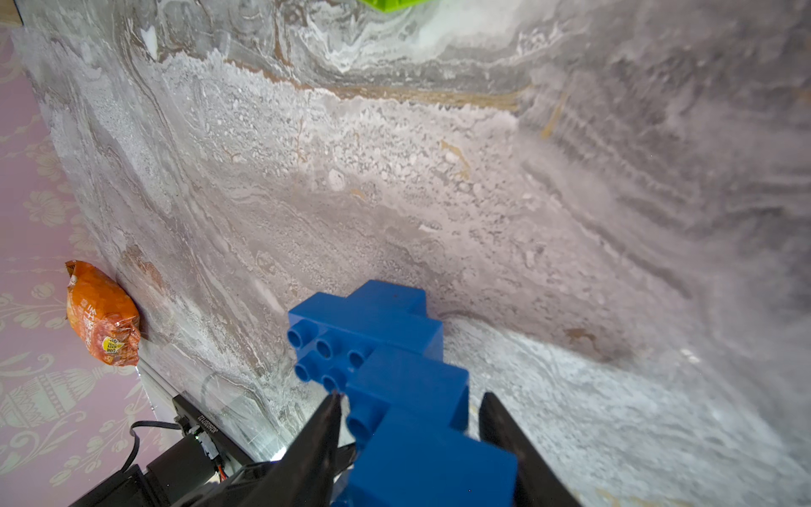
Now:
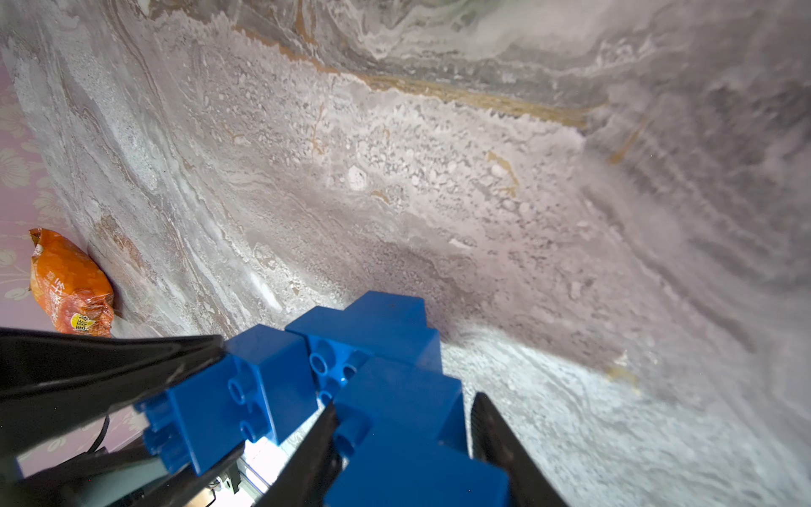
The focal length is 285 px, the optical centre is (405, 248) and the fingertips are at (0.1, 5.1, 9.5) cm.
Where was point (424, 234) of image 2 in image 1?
[397, 223]
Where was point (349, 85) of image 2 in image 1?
[322, 98]
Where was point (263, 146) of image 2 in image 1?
[257, 161]
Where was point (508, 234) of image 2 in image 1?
[467, 214]
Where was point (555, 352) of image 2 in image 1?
[521, 321]
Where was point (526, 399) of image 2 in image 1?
[502, 371]
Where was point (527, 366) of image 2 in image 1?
[499, 338]
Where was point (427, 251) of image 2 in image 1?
[401, 239]
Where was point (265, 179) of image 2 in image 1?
[261, 191]
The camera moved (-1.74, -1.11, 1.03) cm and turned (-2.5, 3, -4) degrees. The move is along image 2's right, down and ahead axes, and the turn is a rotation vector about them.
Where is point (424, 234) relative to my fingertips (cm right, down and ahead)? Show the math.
Same point in image 1: (397, 223)
Lens distortion: small
Without the rotation = (397, 223) rotated by (2.5, -3, 4) degrees = (384, 209)
Disparity in x = 384 - 424 = -40 px
Pixels from centre = 384 - 405 = -21 px
Depth = (focal length * move right - pixels from centre * move ahead) / disparity = (285 * (-1.74) - (-21) * 1.03) / (-40) = (-495.9 - (-21.63)) / (-40) = -474.27 / (-40) = 11.9 cm
Right of the camera = (x - centre x) * depth / focal length = (424 - 405) * 11.9 / 285 = 0.8 cm
Down from the camera = (y - centre y) * depth / focal length = (234 - 248) * 11.9 / 285 = -0.6 cm
From the fingertips = (right, down, depth) - fingertips = (0.8, -0.6, 11.9) - (0.1, 5.1, 9.5) = (0.7, -5.7, 2.4) cm
Between the fingers? no
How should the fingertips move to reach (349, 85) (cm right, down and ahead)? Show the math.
Same point in image 1: (322, 98)
Lens distortion: small
Without the rotation = (322, 98) rotated by (2.5, -3, 4) degrees = (315, 73)
Disparity in x = 315 - 349 = -34 px
Pixels from centre = 315 - 405 = -90 px
Depth = (focal length * move right - pixels from centre * move ahead) / disparity = (285 * (-1.74) - (-90) * 1.03) / (-34) = (-495.9 - (-92.7)) / (-34) = -403.2 / (-34) = 11.9 cm
Right of the camera ~ -2.4 cm
Down from the camera ~ -6.3 cm
From the fingertips = (right, down, depth) - fingertips = (-2.4, -6.3, 11.9) - (0.1, 5.1, 9.5) = (-2.5, -11.4, 2.4) cm
Between the fingers? no
